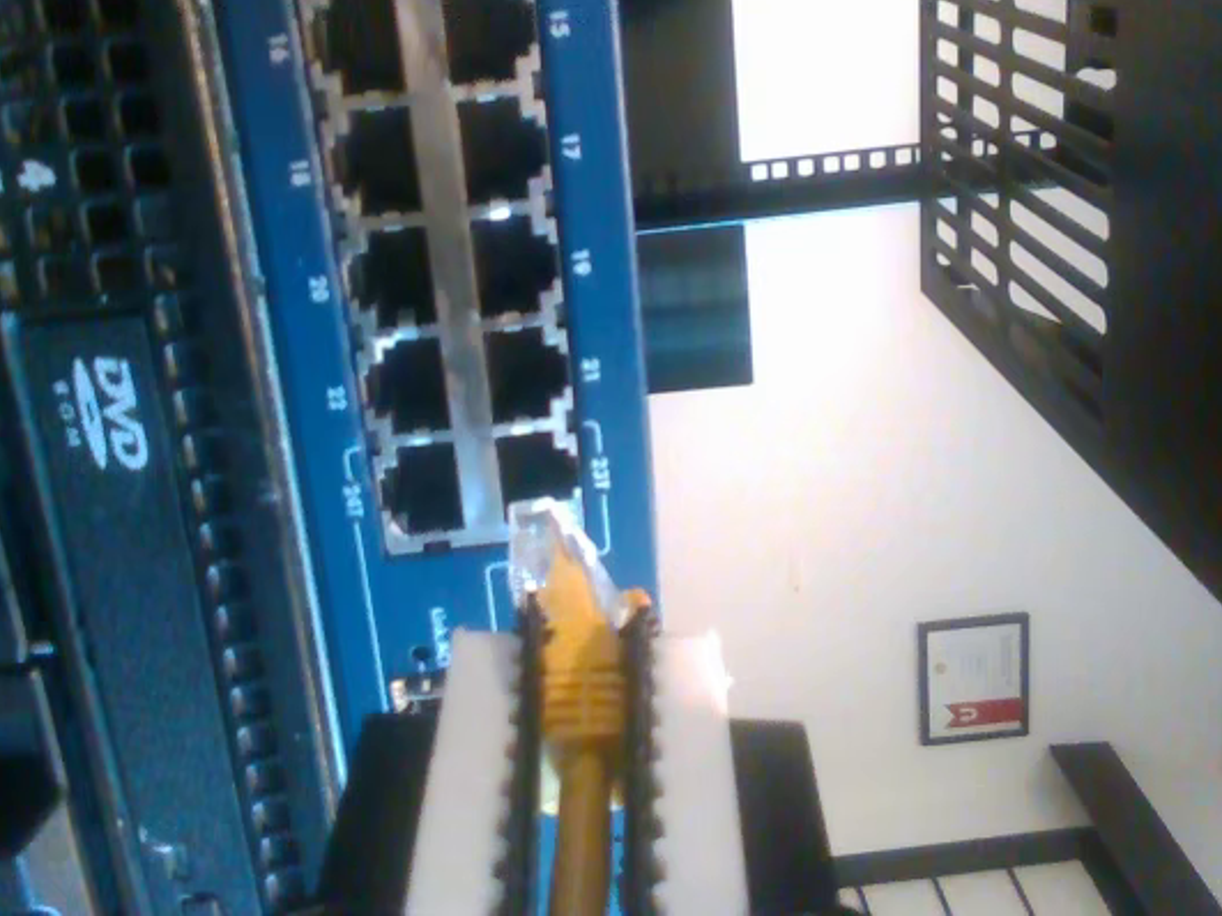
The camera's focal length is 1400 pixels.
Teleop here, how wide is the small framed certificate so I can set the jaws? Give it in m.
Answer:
0.30m.
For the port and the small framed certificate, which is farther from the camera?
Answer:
The small framed certificate.
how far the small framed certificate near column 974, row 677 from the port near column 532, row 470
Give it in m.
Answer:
3.88m.
